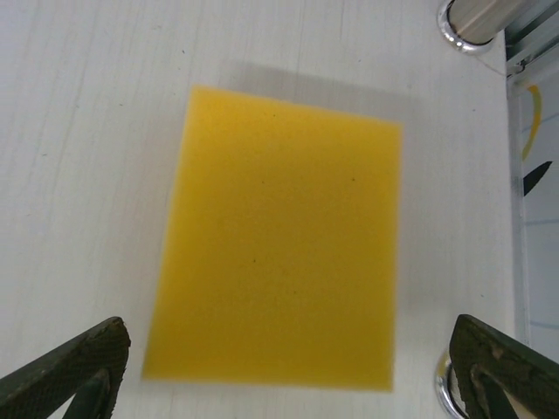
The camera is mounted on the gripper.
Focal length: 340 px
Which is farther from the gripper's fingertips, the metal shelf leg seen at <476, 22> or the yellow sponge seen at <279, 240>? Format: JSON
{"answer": "metal shelf leg"}

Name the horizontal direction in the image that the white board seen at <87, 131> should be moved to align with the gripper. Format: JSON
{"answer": "right"}

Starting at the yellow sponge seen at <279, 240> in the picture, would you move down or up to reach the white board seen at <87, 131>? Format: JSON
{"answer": "up"}

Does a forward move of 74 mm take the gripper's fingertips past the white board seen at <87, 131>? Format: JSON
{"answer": true}

